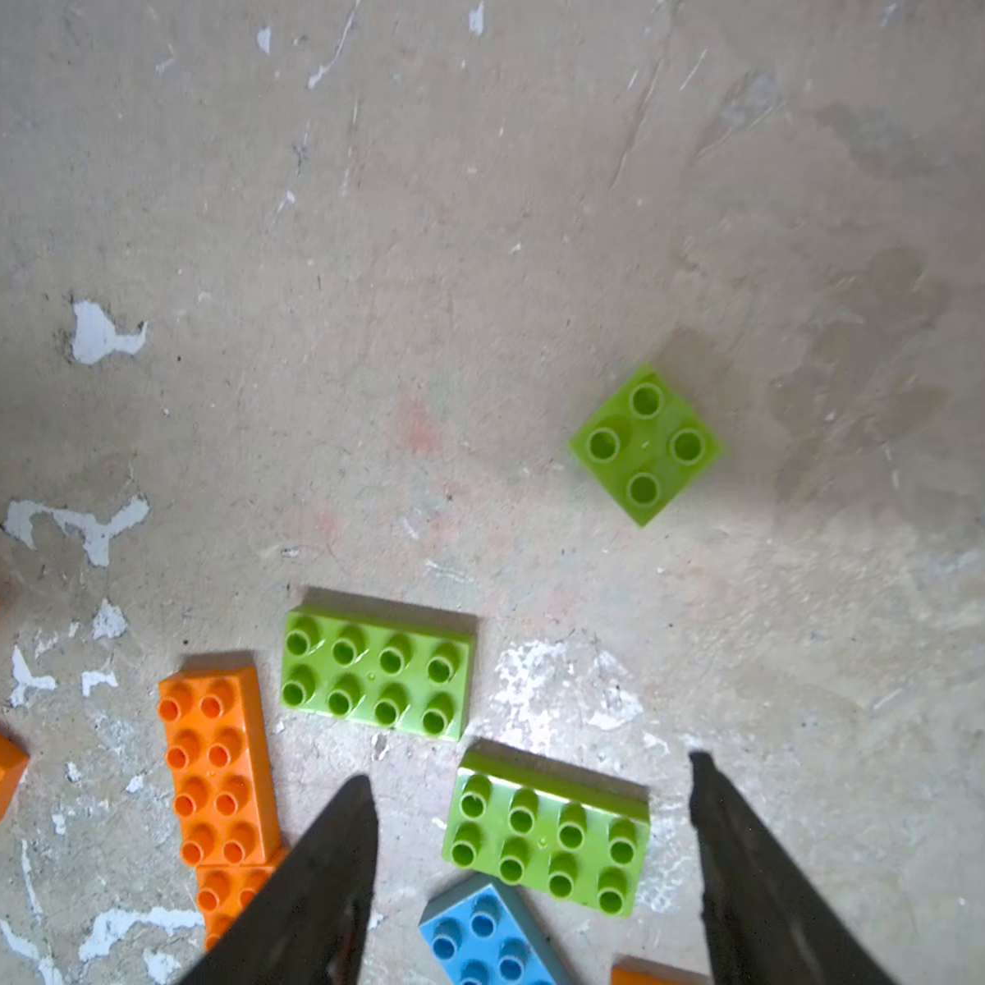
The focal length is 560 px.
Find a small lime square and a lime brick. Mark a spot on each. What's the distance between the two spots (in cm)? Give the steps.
Small lime square: pixel (646, 442), depth ≈ 15.5 cm
Lime brick: pixel (547, 838), depth ≈ 17.9 cm
Difference in the image plane ≈ 12.0 cm
Depth difference = 17.9 - 15.5 = 2.4 cm
Distance = √(difference in the image plane² + depth difference²) = √(12.0² + 2.4²) = 12.2 cm
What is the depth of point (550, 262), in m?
0.174
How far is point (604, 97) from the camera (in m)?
0.169
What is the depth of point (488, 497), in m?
0.183
